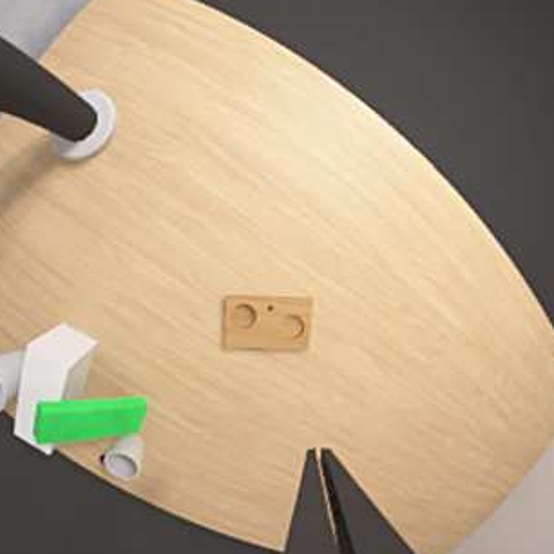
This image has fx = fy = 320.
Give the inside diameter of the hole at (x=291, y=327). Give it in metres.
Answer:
~0.031 metres.
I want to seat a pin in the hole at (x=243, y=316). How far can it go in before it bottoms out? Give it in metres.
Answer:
~0.010 metres.
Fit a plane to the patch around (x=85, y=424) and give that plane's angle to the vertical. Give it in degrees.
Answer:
~43 deg.
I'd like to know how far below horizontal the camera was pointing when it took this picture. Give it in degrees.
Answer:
~79 deg.
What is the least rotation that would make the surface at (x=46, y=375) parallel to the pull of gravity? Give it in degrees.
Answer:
~90 deg.
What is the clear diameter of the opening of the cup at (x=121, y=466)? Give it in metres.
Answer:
~0.045 metres.
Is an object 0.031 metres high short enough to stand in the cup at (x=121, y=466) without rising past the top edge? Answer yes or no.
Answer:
Yes.
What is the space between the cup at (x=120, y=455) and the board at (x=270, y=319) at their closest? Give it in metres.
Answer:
~0.188 metres.
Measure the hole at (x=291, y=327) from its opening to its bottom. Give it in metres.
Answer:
~0.007 metres.
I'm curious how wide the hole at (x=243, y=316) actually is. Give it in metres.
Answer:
~0.031 metres.
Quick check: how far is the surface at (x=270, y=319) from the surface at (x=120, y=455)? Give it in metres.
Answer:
~0.293 metres.
